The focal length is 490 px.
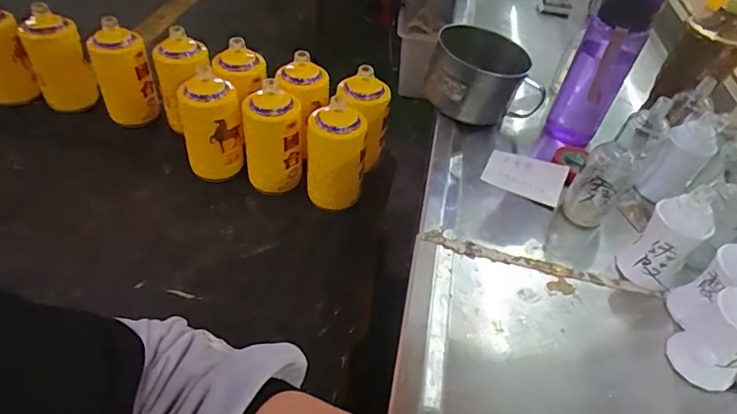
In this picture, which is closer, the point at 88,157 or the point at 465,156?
the point at 465,156

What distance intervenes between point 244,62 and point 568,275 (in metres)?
0.59

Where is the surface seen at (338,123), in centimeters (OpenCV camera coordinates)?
(-4.2, -11.7, 69.0)

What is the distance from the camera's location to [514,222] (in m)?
0.61

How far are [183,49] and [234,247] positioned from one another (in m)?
0.35

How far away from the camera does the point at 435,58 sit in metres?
0.67

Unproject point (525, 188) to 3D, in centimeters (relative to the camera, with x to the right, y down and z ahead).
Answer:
(19.9, -2.4, 62.3)

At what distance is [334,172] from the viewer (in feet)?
2.34

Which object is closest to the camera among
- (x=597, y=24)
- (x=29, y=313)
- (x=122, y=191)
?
(x=29, y=313)

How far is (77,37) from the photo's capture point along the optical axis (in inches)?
33.80

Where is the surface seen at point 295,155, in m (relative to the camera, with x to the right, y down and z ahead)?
(-0.113, -0.079, 0.759)

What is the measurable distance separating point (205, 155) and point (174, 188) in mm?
79

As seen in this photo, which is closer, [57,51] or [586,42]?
[586,42]

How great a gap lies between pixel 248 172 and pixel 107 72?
0.32m

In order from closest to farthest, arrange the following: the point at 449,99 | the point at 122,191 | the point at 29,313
the point at 29,313 → the point at 449,99 → the point at 122,191

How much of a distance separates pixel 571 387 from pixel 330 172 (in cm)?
41.3

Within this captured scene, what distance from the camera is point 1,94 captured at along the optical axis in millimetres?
913

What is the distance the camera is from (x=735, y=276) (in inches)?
17.99

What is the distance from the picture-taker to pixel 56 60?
86.5cm

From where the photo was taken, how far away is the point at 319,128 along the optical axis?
0.70 meters

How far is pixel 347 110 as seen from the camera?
0.70 m

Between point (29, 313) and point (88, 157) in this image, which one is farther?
point (88, 157)

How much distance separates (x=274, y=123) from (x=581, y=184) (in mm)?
415
